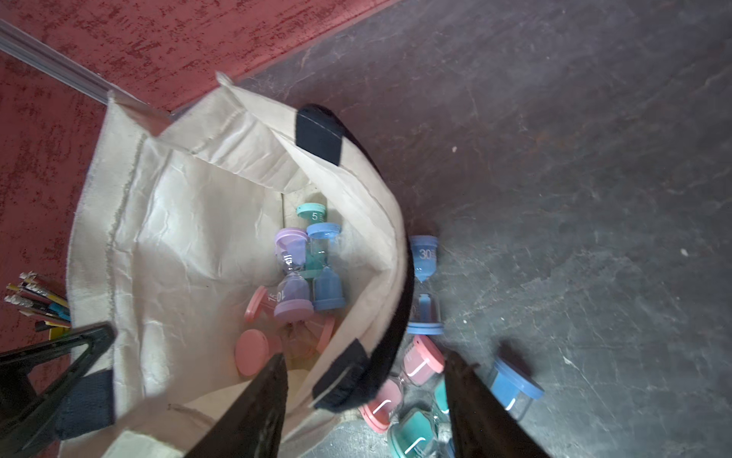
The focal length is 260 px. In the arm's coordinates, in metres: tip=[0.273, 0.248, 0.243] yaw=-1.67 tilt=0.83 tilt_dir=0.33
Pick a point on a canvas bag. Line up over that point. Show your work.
Canvas bag: pixel (196, 186)
Going straight down, the gripper lands at: (442, 328)
Gap right in the image ≈ -0.231 m
Gap up in the image ≈ 0.136 m
Image right, in the arm's axes = (cos(yaw), sin(yaw)) = (cos(-1.67), sin(-1.67)) = (-0.099, -0.995)
Image up, in the arm's axes = (-sin(yaw), cos(yaw)) = (0.995, -0.099)
Move = gap right × image right + gap up × image up = -0.231 × (-0.099, -0.995) + 0.136 × (0.995, -0.099) = (0.158, 0.216) m
Target = tip + move = (0.273, 0.248) + (0.158, 0.216) = (0.431, 0.464) m
Distance to move = √(0.158² + 0.216²) = 0.268 m
Lined up to begin with (within 0.02 m)? 0.268 ≥ 0.02, so no
